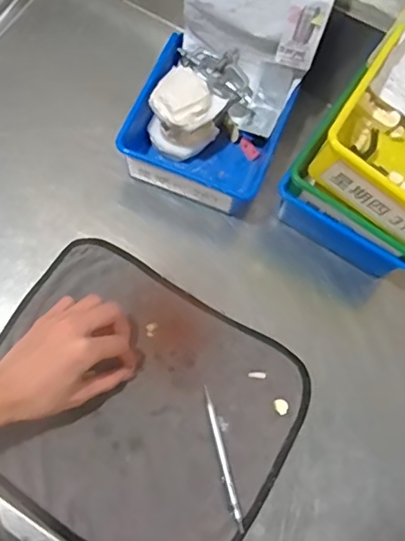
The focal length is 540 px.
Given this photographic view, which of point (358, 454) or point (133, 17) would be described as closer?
point (358, 454)

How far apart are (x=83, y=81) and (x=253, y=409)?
1.440ft

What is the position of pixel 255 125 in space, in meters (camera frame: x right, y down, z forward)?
(0.057, -0.161, 0.624)

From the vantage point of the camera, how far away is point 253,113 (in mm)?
627

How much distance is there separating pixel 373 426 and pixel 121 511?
0.260 m

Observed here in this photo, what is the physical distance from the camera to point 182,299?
568 mm

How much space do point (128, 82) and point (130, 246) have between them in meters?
0.221

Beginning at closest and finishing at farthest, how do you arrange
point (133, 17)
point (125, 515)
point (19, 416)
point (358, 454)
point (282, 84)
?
point (19, 416) → point (125, 515) → point (358, 454) → point (282, 84) → point (133, 17)

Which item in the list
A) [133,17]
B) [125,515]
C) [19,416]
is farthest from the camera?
[133,17]

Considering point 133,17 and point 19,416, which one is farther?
point 133,17

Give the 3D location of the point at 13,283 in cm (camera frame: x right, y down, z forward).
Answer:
(-20.2, 1.4, 56.0)

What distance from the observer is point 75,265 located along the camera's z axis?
570 mm

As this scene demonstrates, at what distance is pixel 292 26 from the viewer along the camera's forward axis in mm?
567

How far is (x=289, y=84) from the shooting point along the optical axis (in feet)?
1.995

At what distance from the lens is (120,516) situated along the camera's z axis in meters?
0.493

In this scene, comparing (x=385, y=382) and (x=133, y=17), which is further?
(x=133, y=17)

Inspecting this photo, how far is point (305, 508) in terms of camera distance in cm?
52.4

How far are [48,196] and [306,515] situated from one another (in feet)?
1.392

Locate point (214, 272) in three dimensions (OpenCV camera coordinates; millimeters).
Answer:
(11, 2, 598)

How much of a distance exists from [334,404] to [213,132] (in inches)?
12.76

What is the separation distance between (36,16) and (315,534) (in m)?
0.674

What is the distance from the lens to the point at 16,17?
68.3 cm

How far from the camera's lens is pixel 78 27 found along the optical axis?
693 millimetres
